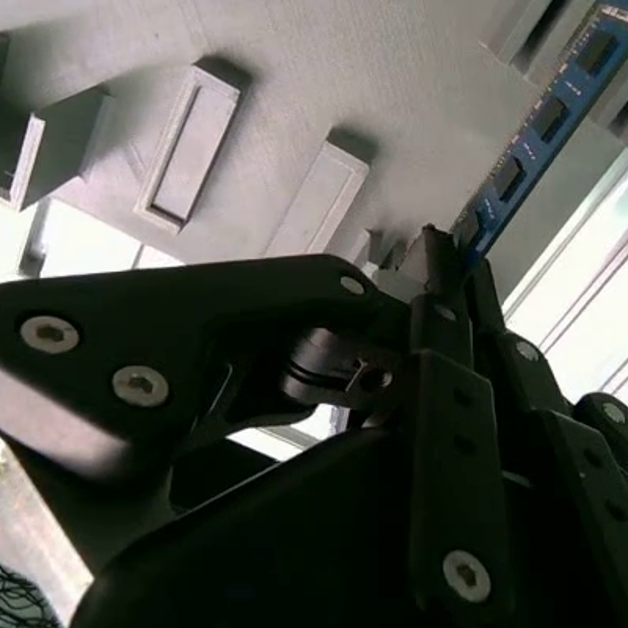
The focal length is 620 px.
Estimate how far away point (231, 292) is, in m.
0.095
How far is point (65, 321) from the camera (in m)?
0.075
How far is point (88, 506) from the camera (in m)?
0.067
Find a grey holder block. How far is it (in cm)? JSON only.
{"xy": [203, 113], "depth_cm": 20.0}
